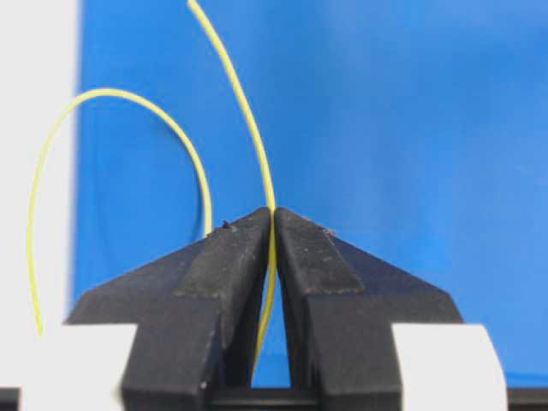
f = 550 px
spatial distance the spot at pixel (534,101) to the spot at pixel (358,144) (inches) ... 3.9
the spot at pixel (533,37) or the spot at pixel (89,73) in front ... spot at pixel (89,73)
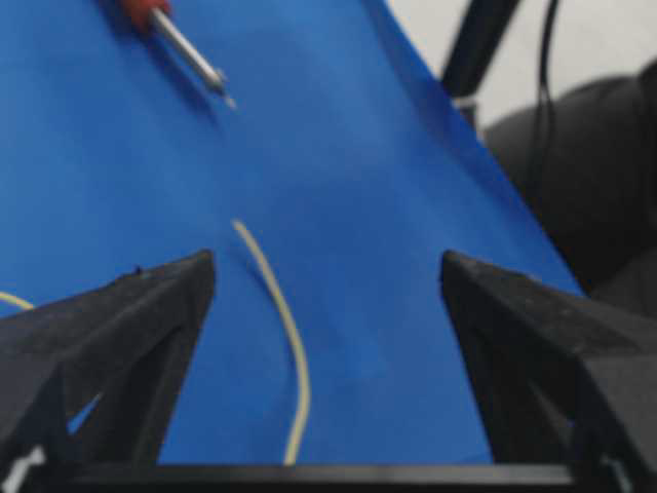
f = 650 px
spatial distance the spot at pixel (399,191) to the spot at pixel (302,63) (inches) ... 4.4
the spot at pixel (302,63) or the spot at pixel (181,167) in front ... spot at pixel (181,167)
